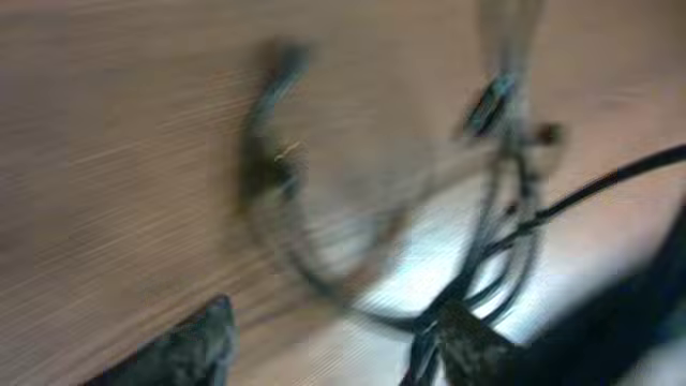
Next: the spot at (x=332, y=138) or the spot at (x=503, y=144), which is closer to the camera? the spot at (x=332, y=138)
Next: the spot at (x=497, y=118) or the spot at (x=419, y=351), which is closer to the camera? the spot at (x=419, y=351)
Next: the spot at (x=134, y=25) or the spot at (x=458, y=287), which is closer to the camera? the spot at (x=134, y=25)
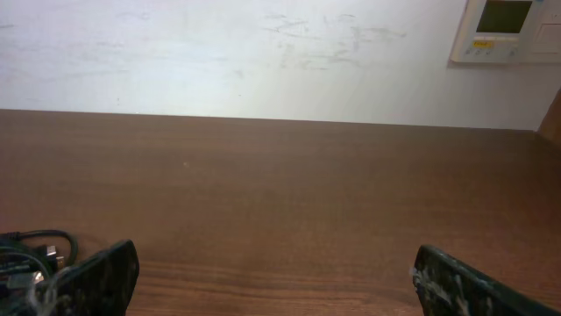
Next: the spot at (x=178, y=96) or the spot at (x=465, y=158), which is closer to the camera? the spot at (x=465, y=158)
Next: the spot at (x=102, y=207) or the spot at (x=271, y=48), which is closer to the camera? the spot at (x=102, y=207)
